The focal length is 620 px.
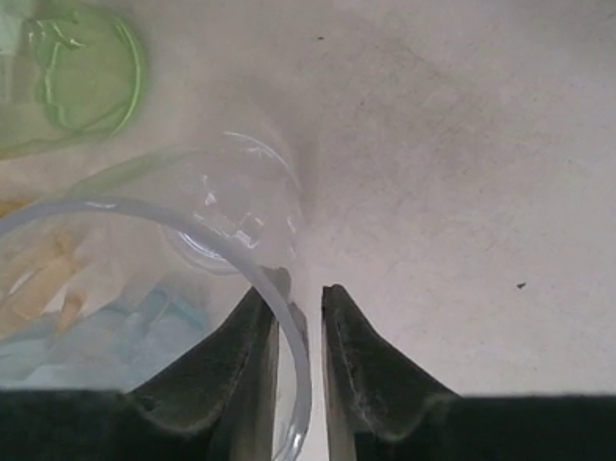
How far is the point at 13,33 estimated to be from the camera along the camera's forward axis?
0.639 ft

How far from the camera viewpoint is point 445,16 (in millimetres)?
229

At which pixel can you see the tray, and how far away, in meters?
[508,124], 0.228 meters

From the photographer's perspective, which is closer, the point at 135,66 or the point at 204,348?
the point at 204,348

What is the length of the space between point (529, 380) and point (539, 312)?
0.027 m

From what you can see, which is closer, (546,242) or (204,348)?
(204,348)

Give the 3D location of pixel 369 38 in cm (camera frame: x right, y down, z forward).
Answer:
(2.4, -7.5, 24.0)

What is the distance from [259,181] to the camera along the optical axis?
25.8 centimetres

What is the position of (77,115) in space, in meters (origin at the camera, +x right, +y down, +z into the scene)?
(-0.091, -0.046, 0.242)

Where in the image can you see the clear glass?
(118, 267)

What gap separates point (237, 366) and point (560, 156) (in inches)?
6.82

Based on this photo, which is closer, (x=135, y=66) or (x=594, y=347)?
(x=594, y=347)

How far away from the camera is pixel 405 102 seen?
0.239 metres

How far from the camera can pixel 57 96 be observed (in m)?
0.223

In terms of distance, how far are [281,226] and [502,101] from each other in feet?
0.332

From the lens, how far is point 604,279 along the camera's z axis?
22.5cm

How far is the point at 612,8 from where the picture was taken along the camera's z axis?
211 millimetres

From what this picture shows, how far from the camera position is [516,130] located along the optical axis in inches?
8.94

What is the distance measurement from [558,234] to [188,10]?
6.99 inches
